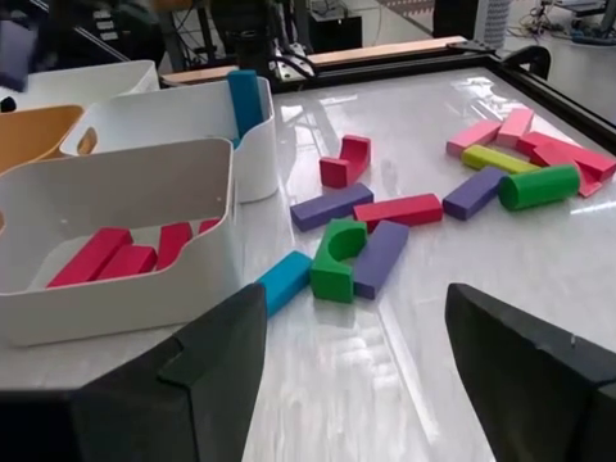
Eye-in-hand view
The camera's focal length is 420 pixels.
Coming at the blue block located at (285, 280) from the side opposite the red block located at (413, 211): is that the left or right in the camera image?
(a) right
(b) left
b
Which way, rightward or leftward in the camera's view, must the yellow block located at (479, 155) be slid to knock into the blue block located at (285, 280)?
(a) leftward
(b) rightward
a
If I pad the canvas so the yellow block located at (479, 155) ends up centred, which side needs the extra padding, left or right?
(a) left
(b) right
b
